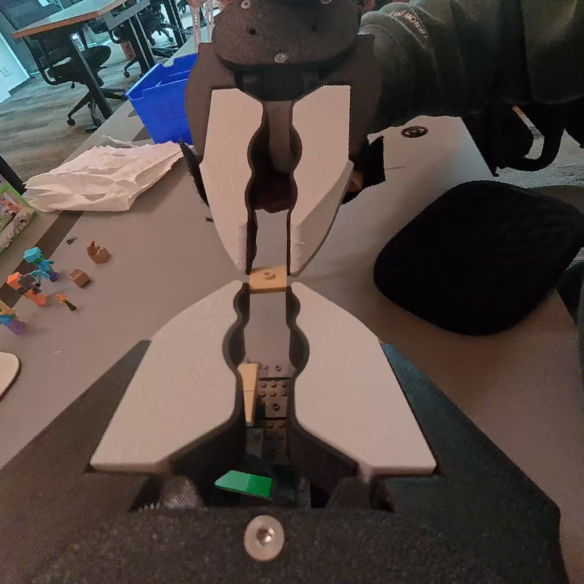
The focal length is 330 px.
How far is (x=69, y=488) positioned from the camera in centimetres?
5.4

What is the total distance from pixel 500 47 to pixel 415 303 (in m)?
0.220

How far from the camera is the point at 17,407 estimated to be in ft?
0.931

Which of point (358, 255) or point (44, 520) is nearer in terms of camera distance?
point (44, 520)

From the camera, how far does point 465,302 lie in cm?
26.7

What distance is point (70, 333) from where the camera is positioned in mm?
338

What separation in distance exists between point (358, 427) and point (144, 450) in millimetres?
44

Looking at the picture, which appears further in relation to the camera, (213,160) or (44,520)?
(213,160)

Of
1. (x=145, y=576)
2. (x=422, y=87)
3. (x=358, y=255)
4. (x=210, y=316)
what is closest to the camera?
(x=145, y=576)

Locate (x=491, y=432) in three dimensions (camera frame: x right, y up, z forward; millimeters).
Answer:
(128, -91, 217)

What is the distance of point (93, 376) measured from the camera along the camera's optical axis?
295 millimetres

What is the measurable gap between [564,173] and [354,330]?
73.76 inches

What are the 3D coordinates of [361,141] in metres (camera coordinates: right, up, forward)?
(0.030, 0.066, 0.152)

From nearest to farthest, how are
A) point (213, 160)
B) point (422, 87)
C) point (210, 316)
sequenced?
point (210, 316)
point (213, 160)
point (422, 87)

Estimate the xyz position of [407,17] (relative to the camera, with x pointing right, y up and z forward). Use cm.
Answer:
(8.4, 20.2, 26.3)

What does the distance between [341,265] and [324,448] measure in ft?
0.932

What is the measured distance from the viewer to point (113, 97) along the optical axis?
11.033ft

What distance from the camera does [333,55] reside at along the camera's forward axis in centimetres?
16.3

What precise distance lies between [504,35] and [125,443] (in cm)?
38.5

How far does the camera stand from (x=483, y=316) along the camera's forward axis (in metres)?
0.259

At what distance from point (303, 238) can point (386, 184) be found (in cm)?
32.0

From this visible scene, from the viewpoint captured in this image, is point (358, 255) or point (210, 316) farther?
point (358, 255)

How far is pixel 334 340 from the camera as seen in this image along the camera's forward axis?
0.096 metres
